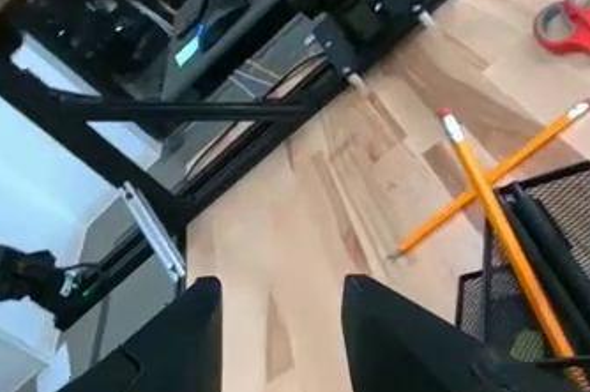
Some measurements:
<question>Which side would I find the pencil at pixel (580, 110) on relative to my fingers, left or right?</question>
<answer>right</answer>
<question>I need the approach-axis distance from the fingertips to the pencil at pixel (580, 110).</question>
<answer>approximately 13.1 in</answer>
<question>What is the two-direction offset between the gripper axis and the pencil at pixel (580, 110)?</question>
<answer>9.8 in right and 1.2 in down</answer>
